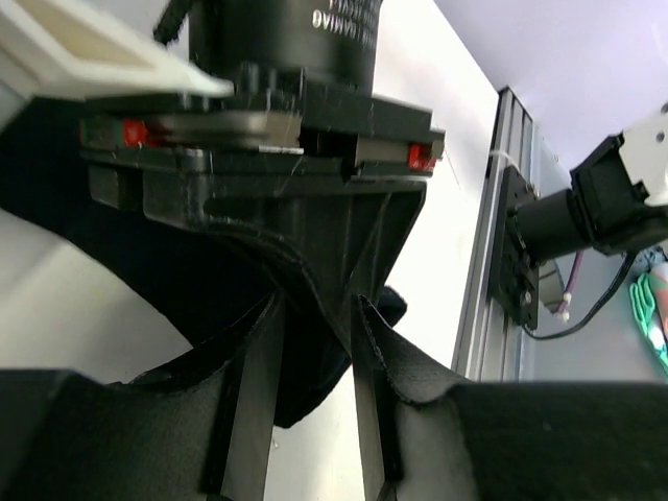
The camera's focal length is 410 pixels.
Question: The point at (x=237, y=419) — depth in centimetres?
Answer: In this image, the depth of the point at (x=237, y=419) is roughly 7.5 cm.

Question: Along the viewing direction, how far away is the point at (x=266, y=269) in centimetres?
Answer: The camera is separated from the point at (x=266, y=269) by 14.9 cm.

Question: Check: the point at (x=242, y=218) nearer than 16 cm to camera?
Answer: Yep

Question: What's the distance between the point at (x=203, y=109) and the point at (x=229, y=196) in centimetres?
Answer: The vector from the point at (x=203, y=109) to the point at (x=229, y=196) has a length of 1.8 cm.

